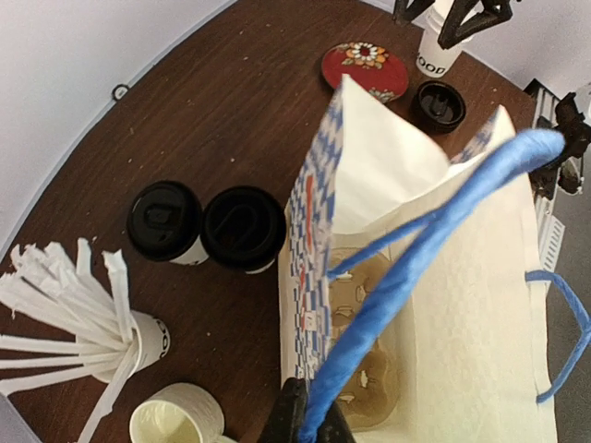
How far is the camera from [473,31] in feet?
0.64

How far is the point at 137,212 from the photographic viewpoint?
0.29 m

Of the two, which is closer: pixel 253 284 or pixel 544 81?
pixel 253 284

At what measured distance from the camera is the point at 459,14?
0.594 feet

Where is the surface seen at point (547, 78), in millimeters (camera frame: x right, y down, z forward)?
(566, -353, 508)

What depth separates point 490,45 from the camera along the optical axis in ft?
1.77

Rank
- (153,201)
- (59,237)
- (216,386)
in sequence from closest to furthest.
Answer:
(153,201), (216,386), (59,237)

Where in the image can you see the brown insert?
(360, 370)

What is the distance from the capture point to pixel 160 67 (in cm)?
51.0

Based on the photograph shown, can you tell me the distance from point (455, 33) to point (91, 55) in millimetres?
560

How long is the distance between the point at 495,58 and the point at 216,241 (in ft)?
2.41

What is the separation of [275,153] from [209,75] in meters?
0.22

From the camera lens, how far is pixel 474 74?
20.74 inches

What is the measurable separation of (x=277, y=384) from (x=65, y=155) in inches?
21.37

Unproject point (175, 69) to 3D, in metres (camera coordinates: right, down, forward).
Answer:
(-0.245, -0.310, 0.508)

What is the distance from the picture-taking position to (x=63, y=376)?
220mm

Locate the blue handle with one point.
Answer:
[416, 250]

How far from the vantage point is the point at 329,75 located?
48.6cm

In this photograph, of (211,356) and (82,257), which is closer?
(82,257)
